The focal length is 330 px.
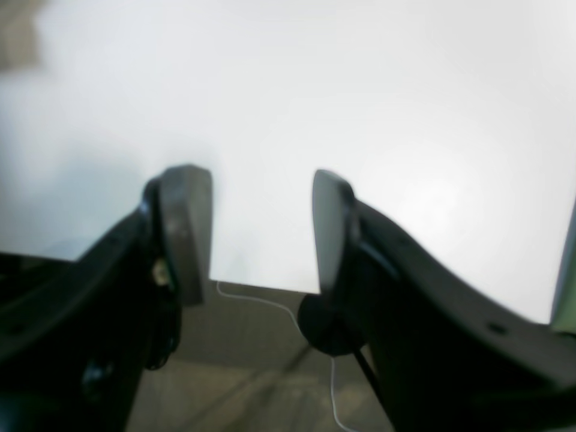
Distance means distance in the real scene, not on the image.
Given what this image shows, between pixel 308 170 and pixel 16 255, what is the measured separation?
169 millimetres

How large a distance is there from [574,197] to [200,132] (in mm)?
215

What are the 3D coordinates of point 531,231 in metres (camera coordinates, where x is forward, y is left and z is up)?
(0.198, -0.138, -0.009)

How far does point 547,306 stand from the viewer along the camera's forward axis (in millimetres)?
201

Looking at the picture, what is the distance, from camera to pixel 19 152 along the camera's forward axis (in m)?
0.168

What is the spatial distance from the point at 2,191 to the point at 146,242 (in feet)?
0.492

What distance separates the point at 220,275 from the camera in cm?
18.3

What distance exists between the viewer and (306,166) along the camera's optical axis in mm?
183

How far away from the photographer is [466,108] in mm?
190

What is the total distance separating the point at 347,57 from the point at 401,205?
0.282ft

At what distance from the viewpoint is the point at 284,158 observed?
0.596 feet

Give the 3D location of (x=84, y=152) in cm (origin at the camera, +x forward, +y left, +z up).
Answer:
(17.1, 11.2, 3.5)

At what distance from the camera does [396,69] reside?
0.606ft

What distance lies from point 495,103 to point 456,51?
0.118 feet

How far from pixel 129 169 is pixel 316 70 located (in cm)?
11.6

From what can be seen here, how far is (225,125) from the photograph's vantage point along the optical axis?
0.177 meters

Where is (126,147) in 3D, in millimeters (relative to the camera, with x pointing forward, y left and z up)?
(174, 89, 38)

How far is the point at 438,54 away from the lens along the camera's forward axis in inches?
7.34
